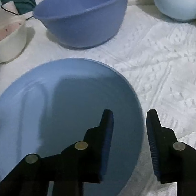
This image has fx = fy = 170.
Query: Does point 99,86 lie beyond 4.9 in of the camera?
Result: yes
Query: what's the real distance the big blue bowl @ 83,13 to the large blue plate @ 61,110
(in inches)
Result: 4.7 in
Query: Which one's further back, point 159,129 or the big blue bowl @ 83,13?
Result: the big blue bowl @ 83,13
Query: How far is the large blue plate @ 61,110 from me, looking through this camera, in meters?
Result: 0.200 m
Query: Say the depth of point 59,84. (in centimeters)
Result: 22.0 cm
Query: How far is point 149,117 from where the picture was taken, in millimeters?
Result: 107 mm
